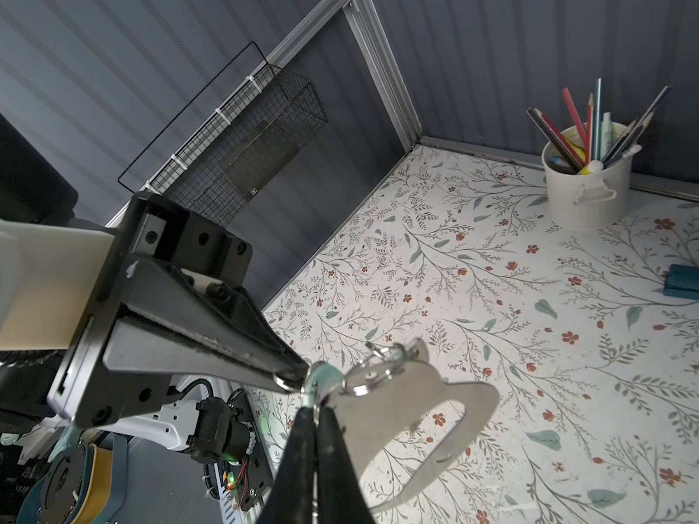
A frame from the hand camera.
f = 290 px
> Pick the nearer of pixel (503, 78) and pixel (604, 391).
Pixel (604, 391), by the look of it.
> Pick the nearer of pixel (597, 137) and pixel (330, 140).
Pixel (597, 137), by the look of it.
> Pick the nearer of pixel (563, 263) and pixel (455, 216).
Pixel (563, 263), by the look of it.
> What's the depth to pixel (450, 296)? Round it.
About 54 cm from the camera.
